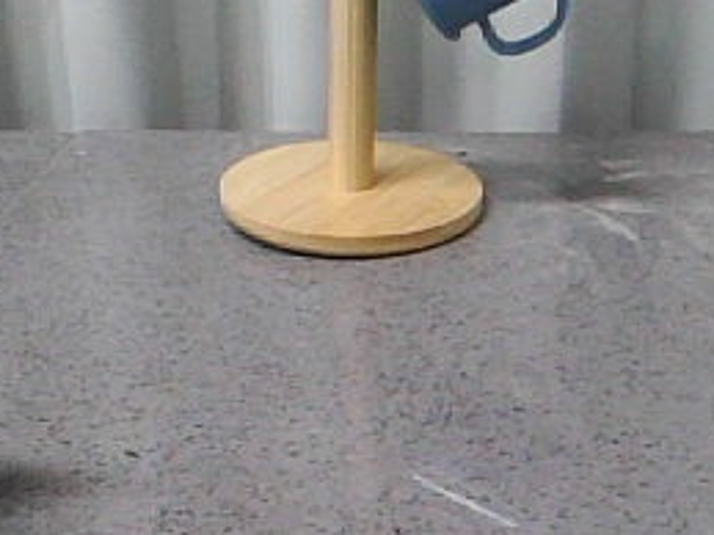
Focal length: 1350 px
the point at (x=186, y=478) distance from lens: 43.5 centimeters
the point at (x=489, y=412) depth (from camera): 47.2 centimeters
deeper of the point at (x=23, y=194) and the point at (x=78, y=301): the point at (x=23, y=194)
larger camera distance the point at (x=199, y=210) or the point at (x=122, y=431): the point at (x=199, y=210)
the point at (x=119, y=39) depth value: 78.1 centimeters
dist the point at (x=78, y=301) to the point at (x=186, y=478): 15.2 centimeters
